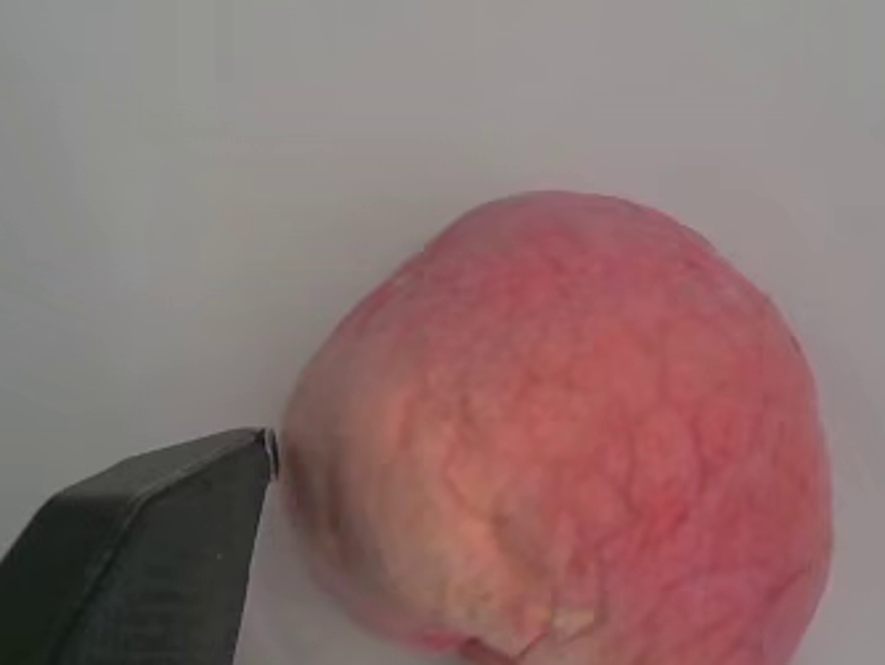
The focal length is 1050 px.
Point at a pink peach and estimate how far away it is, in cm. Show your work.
Location: (555, 464)
Edge pixels: (476, 664), (683, 229)
Size in pixels = √((683 − 476)² + (664 − 229)²) = 482 px
Actual size ≈ 4.7 cm
Distance from the camera = focal length × actual size / size in pixels = 1050 × 4.7 / 482 = 10.2 cm
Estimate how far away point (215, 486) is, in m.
0.084
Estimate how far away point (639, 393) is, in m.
0.099
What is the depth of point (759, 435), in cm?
10.6
